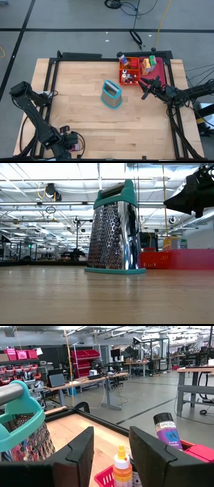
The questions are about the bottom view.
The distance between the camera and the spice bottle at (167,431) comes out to 33.0 cm.
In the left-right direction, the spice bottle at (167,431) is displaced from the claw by 15.1 cm right.
